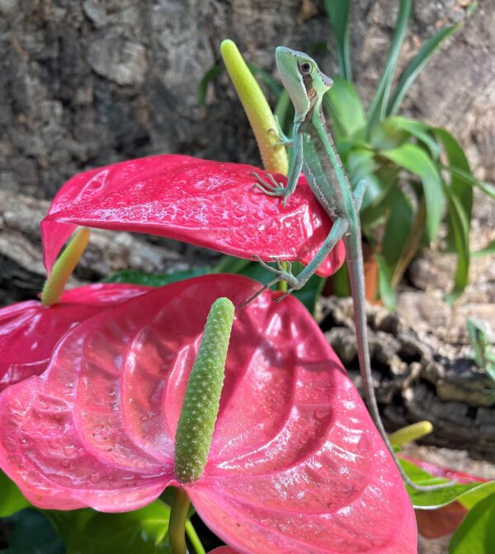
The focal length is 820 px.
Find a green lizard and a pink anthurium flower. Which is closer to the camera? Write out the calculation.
Green lizard: at (331, 198), depth ~ 21.9 cm
Pink anthurium flower: at (192, 209), depth ~ 17.8 cm
Depths: 17.8 < 21.9
Closer to the camera: pink anthurium flower
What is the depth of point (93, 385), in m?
0.188
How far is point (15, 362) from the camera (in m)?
0.196
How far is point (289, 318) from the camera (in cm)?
21.0
